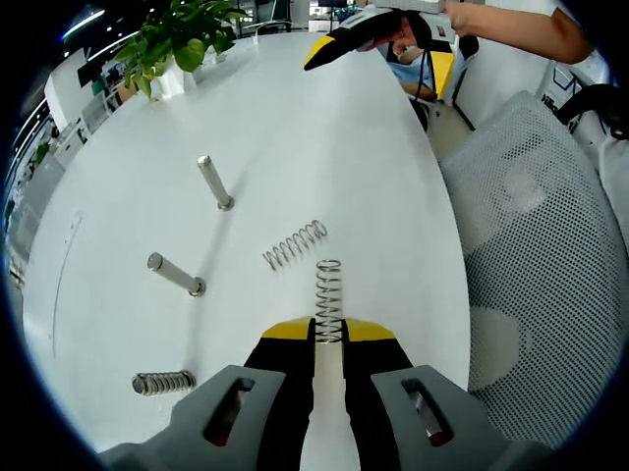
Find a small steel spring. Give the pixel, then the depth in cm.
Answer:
<326, 285>, 15.0 cm
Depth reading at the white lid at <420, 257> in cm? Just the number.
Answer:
No white lid in view.
